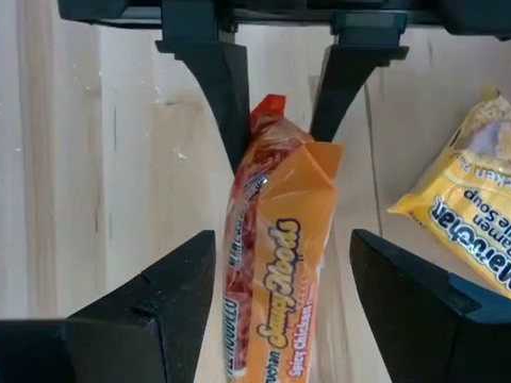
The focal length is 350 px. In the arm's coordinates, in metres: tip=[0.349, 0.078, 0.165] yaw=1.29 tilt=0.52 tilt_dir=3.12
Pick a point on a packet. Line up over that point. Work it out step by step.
Packet: pixel (503, 198)
Going straight down, the gripper lands at: (289, 248)
Offset right in the image ≈ 0.138 m
Offset up in the image ≈ 0.030 m
Image right, in the arm's axes = (cos(yaw), sin(yaw)) = (cos(1.29), sin(1.29)) = (0.277, 0.961)
Image up, in the arm's axes = (-sin(yaw), cos(yaw)) = (-0.961, 0.277)
Move = offset right × image right + offset up × image up = 0.138 × (0.277, 0.961) + 0.030 × (-0.961, 0.277) = (0.009, 0.141) m
Goal = tip + move = (0.349, 0.078) + (0.009, 0.141) = (0.358, 0.219) m
Length of the move = √(0.009² + 0.141²) = 0.141 m
Lined up to begin with (within 0.02 m)? 0.141 ≥ 0.02, so no
